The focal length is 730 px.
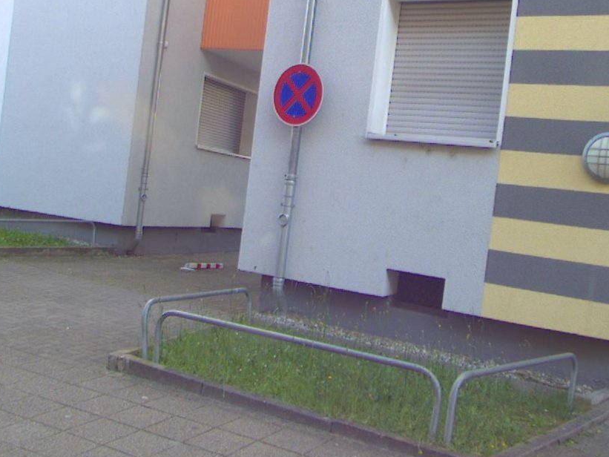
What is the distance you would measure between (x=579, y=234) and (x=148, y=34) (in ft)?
26.7

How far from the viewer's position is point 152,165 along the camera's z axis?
12.4 m

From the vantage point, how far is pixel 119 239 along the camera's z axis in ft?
39.8

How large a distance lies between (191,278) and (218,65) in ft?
15.6

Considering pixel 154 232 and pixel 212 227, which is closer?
pixel 154 232

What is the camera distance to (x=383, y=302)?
6.99 m

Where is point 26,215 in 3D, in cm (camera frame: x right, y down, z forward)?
(-494, -23, 1296)

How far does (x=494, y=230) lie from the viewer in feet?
20.7

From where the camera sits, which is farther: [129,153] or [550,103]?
[129,153]

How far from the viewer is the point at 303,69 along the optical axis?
7.08 metres

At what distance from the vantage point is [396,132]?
279 inches

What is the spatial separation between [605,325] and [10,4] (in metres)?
11.4

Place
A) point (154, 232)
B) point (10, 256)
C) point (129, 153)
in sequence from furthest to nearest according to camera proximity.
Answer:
point (154, 232) > point (129, 153) > point (10, 256)

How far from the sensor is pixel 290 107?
7.14 meters

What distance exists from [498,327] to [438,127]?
1.86 m

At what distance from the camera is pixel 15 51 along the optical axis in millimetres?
12890

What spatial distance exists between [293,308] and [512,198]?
8.10 ft

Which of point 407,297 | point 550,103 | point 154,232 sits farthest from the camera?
point 154,232

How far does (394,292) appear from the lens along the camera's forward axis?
22.9 ft

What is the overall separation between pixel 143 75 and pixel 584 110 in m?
7.78

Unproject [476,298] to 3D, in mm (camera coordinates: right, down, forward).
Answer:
(1492, 586, 6369)

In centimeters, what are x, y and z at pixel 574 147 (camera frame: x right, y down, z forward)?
(221, -64, 598)

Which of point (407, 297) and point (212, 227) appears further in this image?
point (212, 227)
